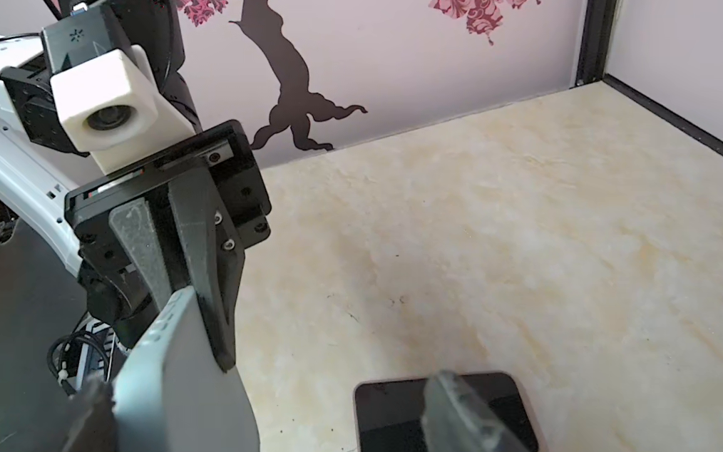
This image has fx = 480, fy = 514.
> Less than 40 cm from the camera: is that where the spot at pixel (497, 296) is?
no
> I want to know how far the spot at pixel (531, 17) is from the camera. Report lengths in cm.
82.8 cm
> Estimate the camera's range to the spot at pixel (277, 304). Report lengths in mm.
583 mm
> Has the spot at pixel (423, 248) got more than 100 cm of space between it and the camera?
no
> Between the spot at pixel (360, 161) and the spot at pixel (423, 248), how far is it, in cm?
19.1 cm
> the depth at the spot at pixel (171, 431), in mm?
103 mm
